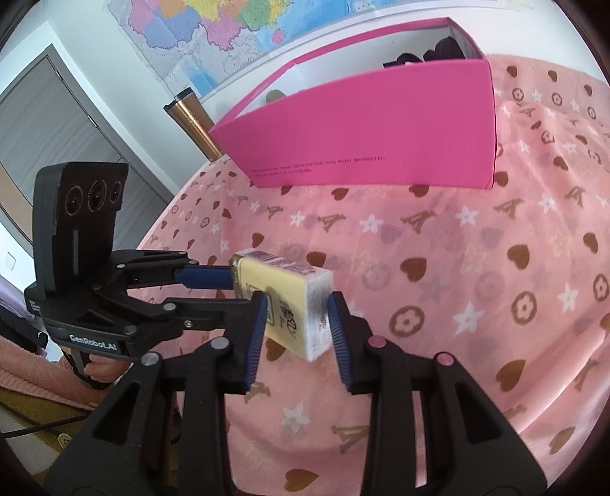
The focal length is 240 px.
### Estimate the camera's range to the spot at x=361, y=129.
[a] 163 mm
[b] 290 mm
a

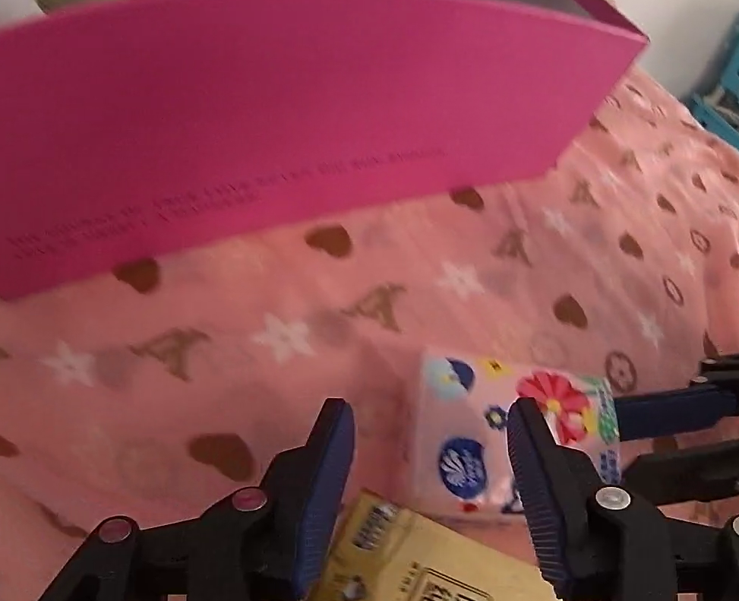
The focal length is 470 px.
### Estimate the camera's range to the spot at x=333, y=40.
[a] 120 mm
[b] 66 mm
a

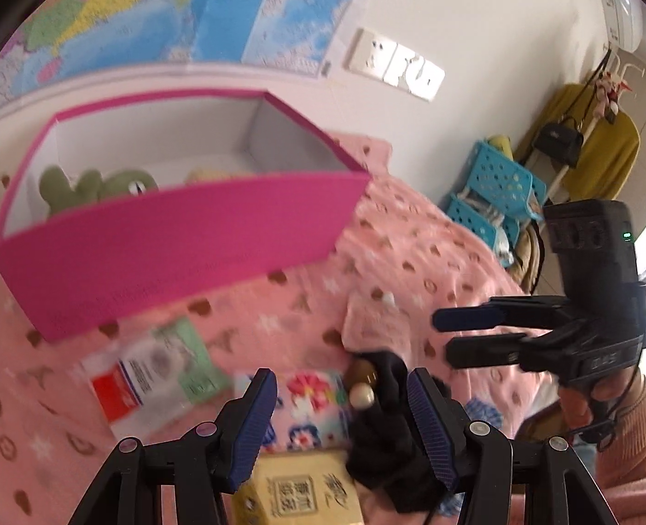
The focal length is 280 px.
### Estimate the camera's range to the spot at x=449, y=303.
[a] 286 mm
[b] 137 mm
a

